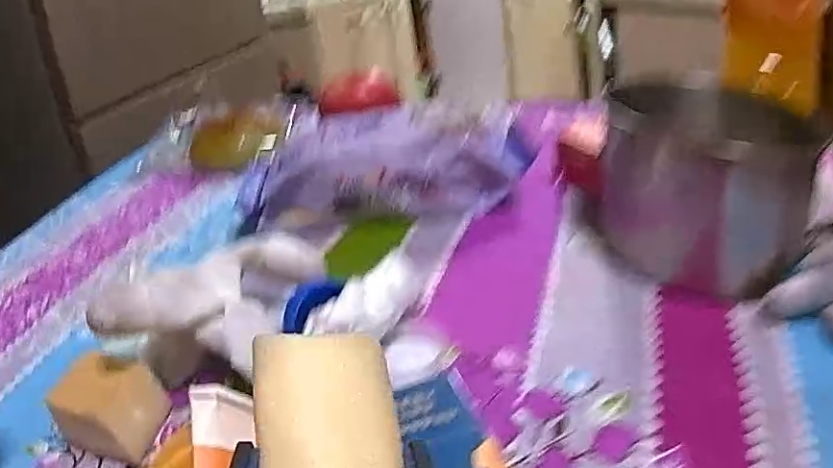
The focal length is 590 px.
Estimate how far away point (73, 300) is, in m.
0.387
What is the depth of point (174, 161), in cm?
60.0
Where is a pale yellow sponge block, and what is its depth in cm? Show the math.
Location: (327, 431)
Endpoints: (258, 449), (403, 446)
Span in pixels = sqrt((403 - 258)**2 + (449 - 446)**2) = 145 px
Physical span ~ 3.2 cm
Depth = focal length * physical span / span in pixels = 590 * 3.2 / 145 = 13.0 cm
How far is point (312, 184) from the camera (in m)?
0.381
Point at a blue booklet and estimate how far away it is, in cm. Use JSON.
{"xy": [433, 412], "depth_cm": 22.7}
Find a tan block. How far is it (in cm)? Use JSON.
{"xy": [109, 401], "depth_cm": 24.1}
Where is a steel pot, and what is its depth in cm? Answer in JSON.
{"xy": [707, 190], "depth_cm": 24.3}
